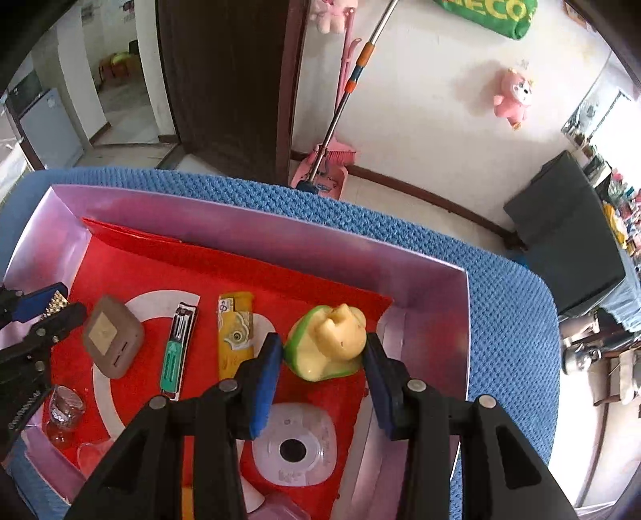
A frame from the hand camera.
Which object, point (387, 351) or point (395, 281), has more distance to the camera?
Point (387, 351)
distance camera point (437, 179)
About 1.084 m
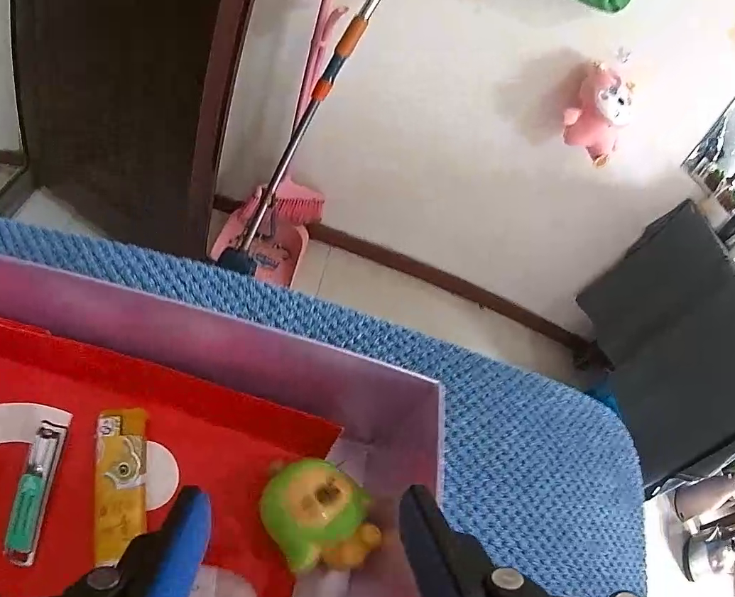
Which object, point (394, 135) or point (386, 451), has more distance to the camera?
Point (394, 135)
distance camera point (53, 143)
About 0.937 m
